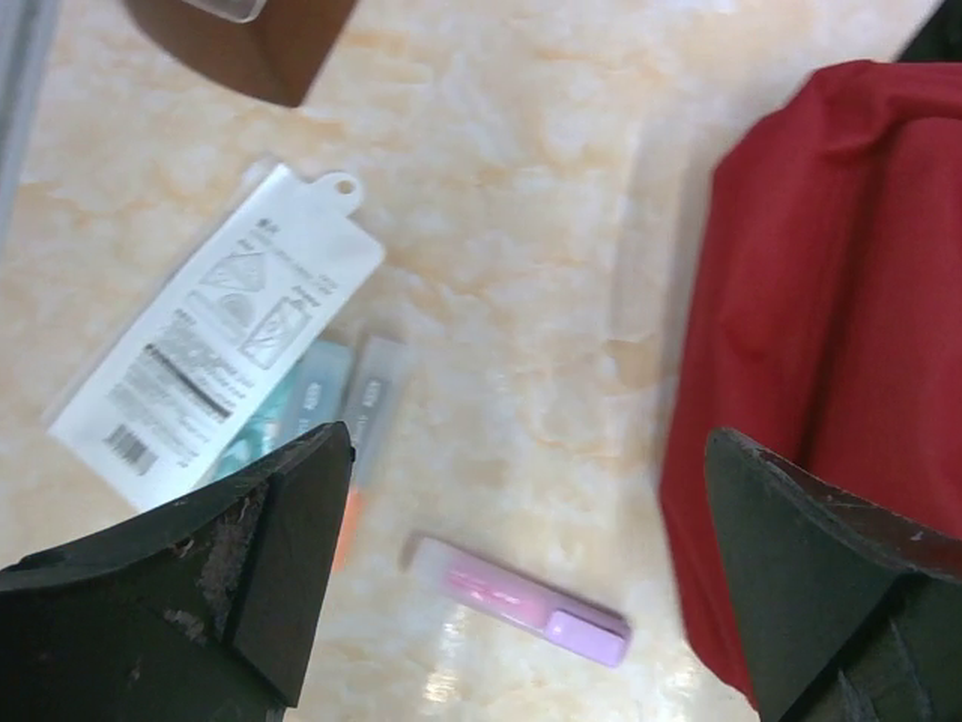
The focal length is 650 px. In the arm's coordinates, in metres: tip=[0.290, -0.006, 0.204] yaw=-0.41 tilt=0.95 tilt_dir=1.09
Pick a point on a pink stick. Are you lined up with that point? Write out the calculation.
Pink stick: pixel (519, 599)
Where the gripper would land if it went straight down: (487, 425)
Error right in the picture ≈ 0.016 m
Error up in the picture ≈ -0.088 m
Picture right, in the arm's axes = (cos(yaw), sin(yaw)) = (cos(-0.41), sin(-0.41)) = (0.917, -0.399)
Picture up, in the arm's axes = (-sin(yaw), cos(yaw)) = (0.399, 0.917)
Move = error right * picture right + error up * picture up = 0.016 * (0.917, -0.399) + (-0.088) * (0.399, 0.917) = (-0.020, -0.087) m
New position = tip + move = (0.290, -0.006) + (-0.020, -0.087) = (0.270, -0.093) m
Length of the move = sqrt((-0.020)^2 + (-0.087)^2) = 0.089 m
Lined up (within 0.02 m)? 0.089 >= 0.02, so no
